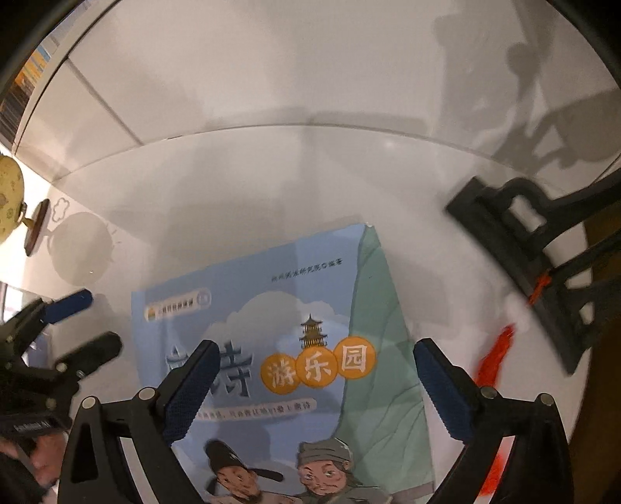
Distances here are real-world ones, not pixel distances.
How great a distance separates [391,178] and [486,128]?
77 mm

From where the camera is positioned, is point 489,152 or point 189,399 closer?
point 189,399

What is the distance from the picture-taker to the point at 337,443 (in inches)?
4.25

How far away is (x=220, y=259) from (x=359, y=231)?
9.2 cm

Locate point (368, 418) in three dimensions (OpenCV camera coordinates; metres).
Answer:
(0.030, 0.077, 0.110)

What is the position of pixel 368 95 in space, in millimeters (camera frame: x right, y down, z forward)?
(32, -102, 105)

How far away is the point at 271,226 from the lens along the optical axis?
15.2 centimetres

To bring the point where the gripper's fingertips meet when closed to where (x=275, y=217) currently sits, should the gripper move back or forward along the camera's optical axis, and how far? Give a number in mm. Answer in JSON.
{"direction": "forward", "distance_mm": 25}

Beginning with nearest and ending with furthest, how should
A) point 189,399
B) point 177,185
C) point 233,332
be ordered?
point 189,399 → point 233,332 → point 177,185

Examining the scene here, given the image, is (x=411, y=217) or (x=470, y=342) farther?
(x=411, y=217)

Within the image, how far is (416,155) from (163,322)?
217 millimetres

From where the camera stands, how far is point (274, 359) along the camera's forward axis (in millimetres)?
126

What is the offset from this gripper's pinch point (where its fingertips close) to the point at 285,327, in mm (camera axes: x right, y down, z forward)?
(-16, -7, 1)

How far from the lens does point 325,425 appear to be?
4.42 inches

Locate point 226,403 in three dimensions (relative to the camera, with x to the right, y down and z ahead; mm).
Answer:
(-52, 77, 122)

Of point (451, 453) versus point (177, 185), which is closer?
point (451, 453)

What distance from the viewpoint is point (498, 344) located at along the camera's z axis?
0.355 feet

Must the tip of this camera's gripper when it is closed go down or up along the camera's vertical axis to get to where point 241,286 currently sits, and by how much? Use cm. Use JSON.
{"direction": "up", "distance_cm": 2.9}

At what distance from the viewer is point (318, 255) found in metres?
0.14

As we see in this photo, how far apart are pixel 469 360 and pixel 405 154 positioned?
5.58 inches

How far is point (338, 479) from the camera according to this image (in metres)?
0.10

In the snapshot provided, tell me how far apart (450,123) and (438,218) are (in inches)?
2.49

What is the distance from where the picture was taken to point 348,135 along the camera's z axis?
0.15 m

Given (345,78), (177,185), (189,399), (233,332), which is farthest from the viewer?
(177,185)

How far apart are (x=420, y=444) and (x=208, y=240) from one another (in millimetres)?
189

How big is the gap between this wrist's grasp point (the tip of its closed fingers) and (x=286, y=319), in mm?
20

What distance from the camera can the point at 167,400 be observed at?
62mm
